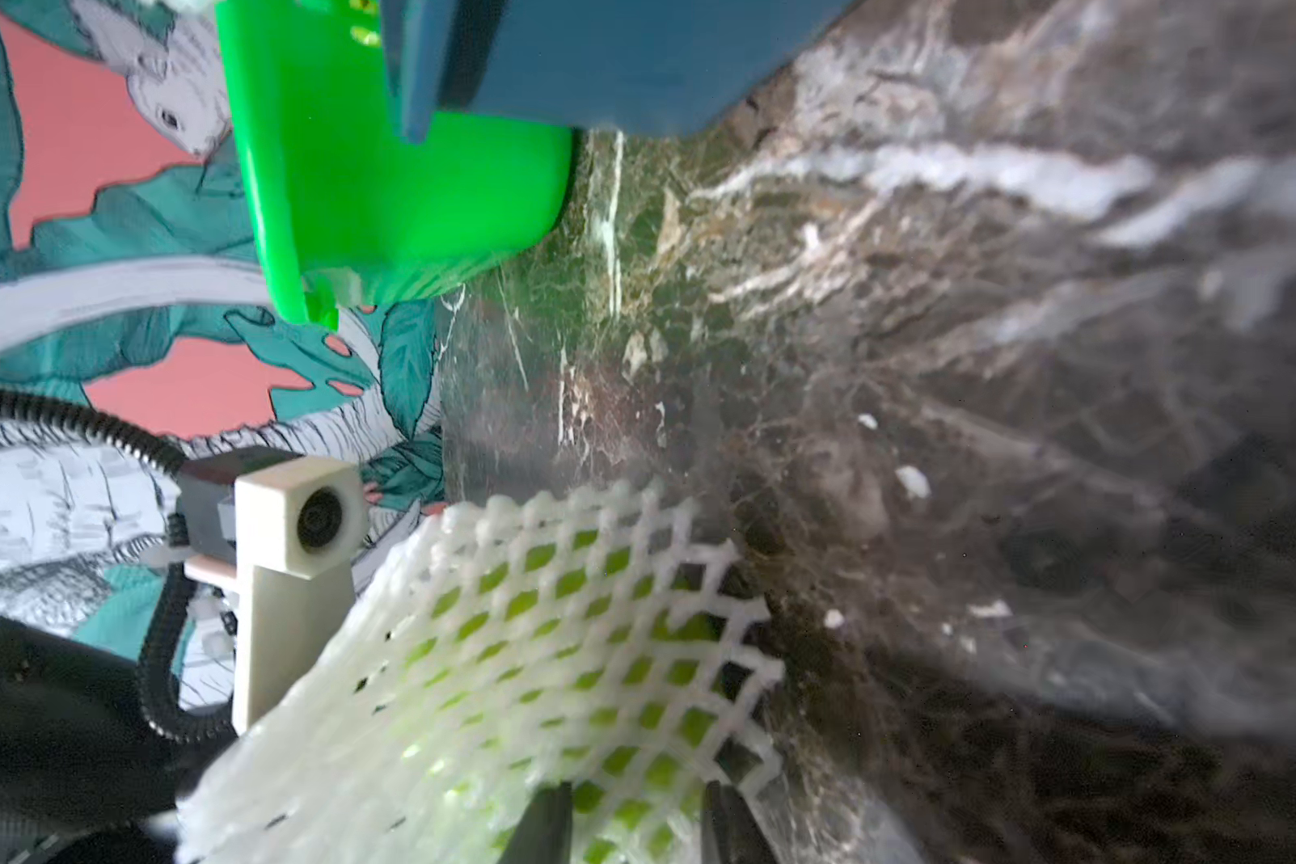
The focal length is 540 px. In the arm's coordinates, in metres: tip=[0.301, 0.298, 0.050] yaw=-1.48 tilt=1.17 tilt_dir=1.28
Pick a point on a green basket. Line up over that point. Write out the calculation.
Green basket: pixel (385, 218)
Where the gripper would land: (805, 752)
Gap right in the picture ≈ -0.119 m
Gap up in the picture ≈ 0.122 m
Picture right, in the arm's axes = (cos(yaw), sin(yaw)) = (cos(-1.48), sin(-1.48)) = (0.091, -0.996)
Picture up, in the arm's axes = (-sin(yaw), cos(yaw)) = (0.996, 0.091)
Move = gap right × picture right + gap up × picture up = -0.119 × (0.091, -0.996) + 0.122 × (0.996, 0.091) = (0.111, 0.130) m
Goal = tip + move = (0.301, 0.298) + (0.111, 0.130) = (0.412, 0.428) m
Distance to move = √(0.111² + 0.130²) = 0.171 m
Lined up already (within 0.02 m)? 0.171 ≥ 0.02, so no
